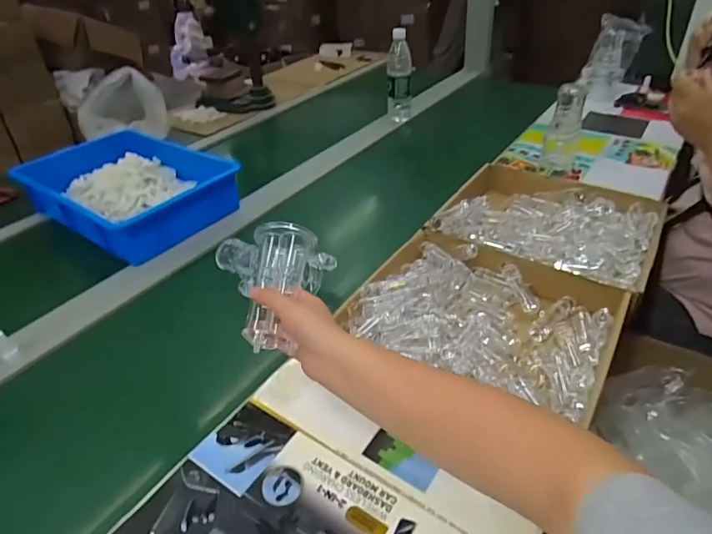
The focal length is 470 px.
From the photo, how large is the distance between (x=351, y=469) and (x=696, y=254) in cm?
70.2

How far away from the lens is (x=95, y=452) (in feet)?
2.523

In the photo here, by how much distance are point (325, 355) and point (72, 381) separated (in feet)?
1.743

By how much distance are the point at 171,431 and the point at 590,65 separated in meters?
1.422

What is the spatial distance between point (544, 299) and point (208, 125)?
1.087 meters

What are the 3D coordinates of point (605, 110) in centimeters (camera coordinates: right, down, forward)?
(70.5, -44.2, 132.5)

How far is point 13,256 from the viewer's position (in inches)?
41.19

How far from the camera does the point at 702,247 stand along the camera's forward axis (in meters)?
0.794

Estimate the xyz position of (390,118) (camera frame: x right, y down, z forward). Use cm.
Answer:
(9.7, -41.8, 131.7)

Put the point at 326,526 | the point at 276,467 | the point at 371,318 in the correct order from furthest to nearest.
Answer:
1. the point at 371,318
2. the point at 276,467
3. the point at 326,526

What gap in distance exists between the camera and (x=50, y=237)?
3.573 ft

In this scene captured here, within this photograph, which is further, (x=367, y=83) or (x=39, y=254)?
(x=367, y=83)

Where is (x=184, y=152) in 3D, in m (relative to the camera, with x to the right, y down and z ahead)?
(-0.386, -0.258, 1.056)

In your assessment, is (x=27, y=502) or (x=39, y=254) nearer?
(x=27, y=502)

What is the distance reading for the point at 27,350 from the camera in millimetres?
661

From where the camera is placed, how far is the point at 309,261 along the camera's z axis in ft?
2.417

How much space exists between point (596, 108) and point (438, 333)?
1110mm

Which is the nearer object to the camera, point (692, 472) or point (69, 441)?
point (692, 472)

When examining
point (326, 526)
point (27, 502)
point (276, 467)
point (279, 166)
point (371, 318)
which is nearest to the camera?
point (326, 526)

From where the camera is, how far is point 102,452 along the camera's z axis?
777mm

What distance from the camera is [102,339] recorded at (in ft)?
2.536

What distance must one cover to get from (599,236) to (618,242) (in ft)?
0.093

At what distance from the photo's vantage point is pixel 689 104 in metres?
0.665
